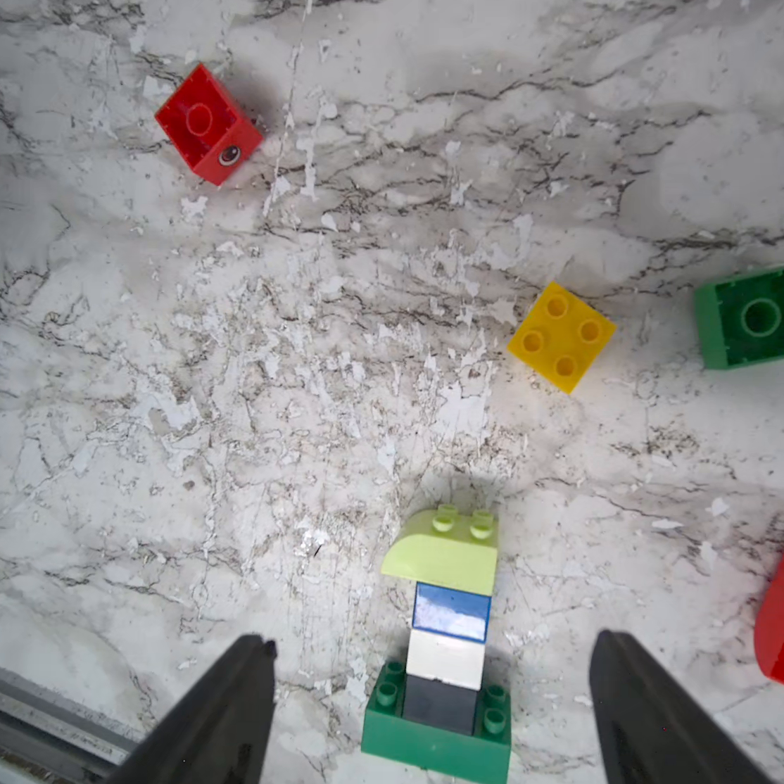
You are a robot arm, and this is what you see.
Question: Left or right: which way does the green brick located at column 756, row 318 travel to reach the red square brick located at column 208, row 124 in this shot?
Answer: Left.

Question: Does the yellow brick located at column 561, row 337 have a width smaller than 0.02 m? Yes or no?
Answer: No.

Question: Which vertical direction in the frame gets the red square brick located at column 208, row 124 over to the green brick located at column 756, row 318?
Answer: Down.

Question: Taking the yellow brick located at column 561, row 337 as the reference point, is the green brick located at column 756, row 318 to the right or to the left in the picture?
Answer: Right.

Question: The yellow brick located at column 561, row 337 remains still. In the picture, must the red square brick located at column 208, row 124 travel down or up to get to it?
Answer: Down.

